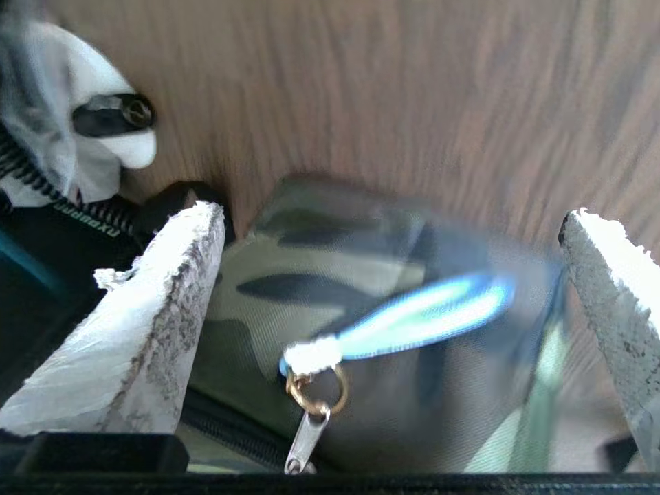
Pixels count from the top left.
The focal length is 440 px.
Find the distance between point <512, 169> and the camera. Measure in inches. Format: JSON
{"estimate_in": 8.9}
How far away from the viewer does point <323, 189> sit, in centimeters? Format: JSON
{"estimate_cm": 27.5}
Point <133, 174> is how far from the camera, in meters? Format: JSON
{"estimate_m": 0.405}
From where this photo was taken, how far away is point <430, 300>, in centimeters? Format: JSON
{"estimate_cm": 21.7}
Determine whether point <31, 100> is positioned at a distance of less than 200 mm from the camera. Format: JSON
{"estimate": false}
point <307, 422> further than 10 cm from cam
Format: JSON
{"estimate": true}
